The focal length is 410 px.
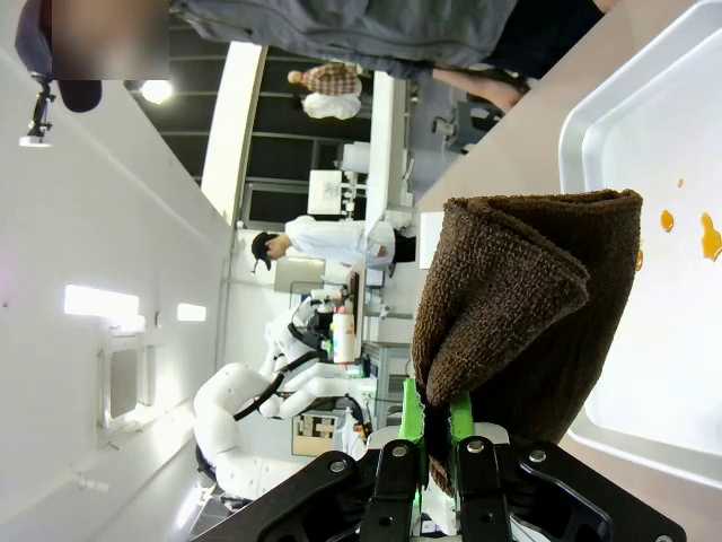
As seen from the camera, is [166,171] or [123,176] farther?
[166,171]

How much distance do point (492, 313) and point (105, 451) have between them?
3.002 meters

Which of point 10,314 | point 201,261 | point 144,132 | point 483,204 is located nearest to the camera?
point 483,204

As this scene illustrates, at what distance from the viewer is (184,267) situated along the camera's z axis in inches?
158.77

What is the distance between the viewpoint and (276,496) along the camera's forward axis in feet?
0.292

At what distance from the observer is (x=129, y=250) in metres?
2.772

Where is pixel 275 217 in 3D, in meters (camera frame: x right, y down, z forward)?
(-1.134, -0.948, 5.782)

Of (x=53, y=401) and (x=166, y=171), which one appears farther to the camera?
(x=166, y=171)

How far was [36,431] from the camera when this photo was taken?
1569mm

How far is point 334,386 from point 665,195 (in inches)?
84.66

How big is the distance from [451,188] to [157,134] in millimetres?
3062

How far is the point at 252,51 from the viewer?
5104 mm

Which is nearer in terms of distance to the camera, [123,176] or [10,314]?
[10,314]

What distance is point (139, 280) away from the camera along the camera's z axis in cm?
297.3

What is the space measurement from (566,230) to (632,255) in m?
0.031

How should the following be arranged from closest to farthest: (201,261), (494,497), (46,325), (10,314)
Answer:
1. (494,497)
2. (10,314)
3. (46,325)
4. (201,261)

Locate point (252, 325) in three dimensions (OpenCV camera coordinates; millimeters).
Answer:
(-1433, 588, 5603)

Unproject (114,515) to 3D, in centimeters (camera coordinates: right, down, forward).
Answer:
(-171.2, 165.0, 225.0)

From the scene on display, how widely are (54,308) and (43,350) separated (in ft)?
0.800

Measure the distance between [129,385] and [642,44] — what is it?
334.9 cm

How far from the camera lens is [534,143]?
20.59 inches

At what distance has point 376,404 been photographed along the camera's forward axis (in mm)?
2279

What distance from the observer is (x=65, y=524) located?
1.642 meters
